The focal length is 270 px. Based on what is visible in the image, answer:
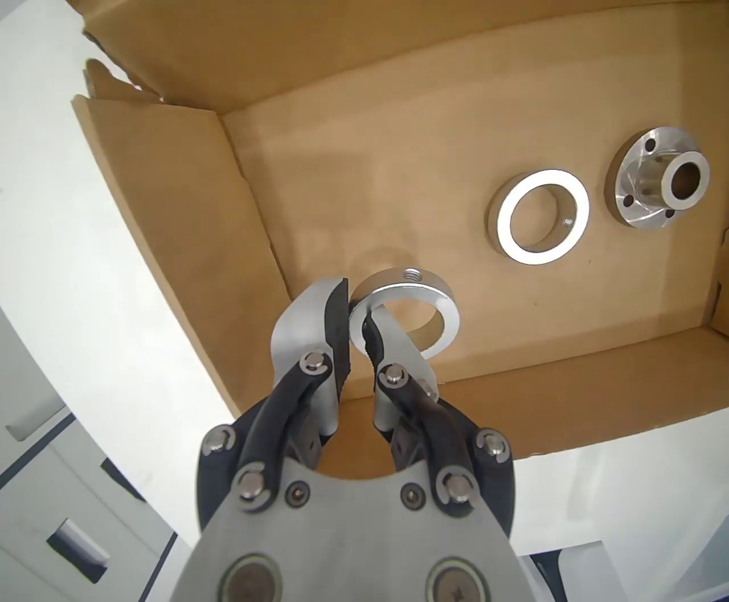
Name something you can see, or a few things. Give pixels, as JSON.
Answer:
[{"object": "silver collar ring", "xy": [421, 292]}]

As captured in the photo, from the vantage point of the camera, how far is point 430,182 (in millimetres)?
152

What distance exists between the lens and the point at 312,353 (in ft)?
0.294

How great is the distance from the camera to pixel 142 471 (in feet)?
0.859

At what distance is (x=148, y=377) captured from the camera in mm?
213

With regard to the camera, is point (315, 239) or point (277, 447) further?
point (315, 239)

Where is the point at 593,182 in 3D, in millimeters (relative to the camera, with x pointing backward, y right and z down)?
(-146, 135, -70)

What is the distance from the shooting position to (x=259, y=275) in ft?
0.504

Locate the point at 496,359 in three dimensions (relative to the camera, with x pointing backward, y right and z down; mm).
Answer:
(-191, 100, 38)

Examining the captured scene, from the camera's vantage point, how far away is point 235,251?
140mm

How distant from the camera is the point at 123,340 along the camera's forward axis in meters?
0.205

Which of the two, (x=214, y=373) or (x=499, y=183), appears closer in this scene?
(x=214, y=373)

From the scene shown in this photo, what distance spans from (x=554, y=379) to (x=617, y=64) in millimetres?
184

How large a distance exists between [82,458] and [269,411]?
1.867 feet

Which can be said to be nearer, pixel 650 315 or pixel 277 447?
pixel 277 447

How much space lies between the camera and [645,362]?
0.548 feet

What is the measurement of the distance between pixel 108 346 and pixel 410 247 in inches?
9.51

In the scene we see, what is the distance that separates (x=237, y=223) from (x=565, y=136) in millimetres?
182
